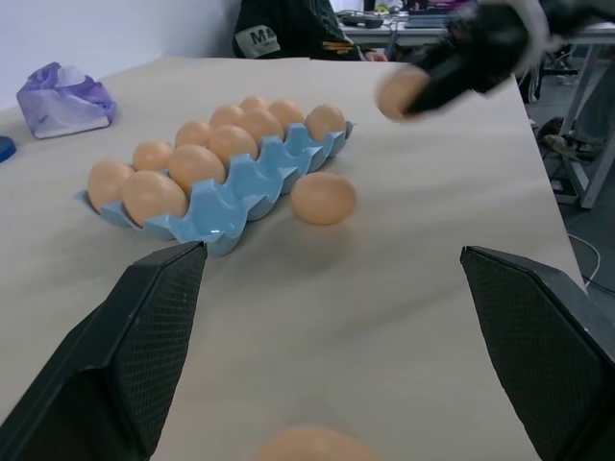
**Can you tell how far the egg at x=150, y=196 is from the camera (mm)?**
Around 257 millimeters

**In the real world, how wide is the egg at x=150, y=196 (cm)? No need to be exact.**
Around 4 centimeters

